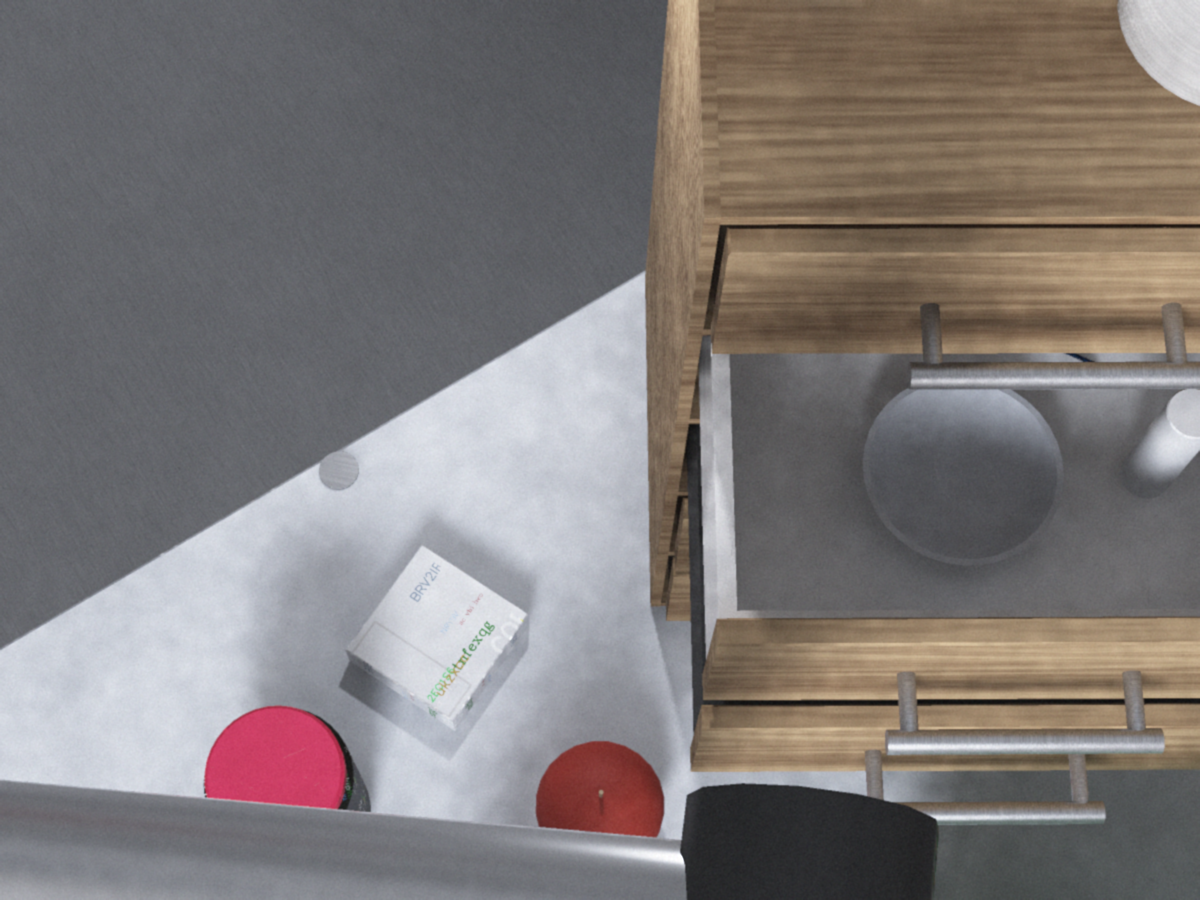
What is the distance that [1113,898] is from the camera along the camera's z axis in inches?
50.08

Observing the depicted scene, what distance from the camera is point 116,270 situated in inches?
84.71

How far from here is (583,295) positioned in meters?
2.150

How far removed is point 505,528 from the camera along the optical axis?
4.411 feet

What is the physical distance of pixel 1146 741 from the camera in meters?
0.905

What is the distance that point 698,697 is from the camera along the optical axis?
1030mm

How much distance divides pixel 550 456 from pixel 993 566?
435mm

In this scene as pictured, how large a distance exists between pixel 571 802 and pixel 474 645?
0.411 ft

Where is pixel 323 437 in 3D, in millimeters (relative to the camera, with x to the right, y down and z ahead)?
(-273, -12, 2095)

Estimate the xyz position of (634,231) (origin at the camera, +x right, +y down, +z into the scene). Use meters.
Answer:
(0.035, -0.224, 2.174)

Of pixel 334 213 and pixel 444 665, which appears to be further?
pixel 334 213

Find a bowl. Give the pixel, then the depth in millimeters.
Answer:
(963, 473), 997 millimeters

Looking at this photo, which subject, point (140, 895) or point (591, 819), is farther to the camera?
point (591, 819)

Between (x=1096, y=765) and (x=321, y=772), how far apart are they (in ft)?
1.350

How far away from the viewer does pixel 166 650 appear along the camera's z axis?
1315 millimetres

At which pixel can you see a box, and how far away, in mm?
(438,637), 1292 mm

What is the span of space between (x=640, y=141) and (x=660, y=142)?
1.050 m

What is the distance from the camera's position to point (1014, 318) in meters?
0.868
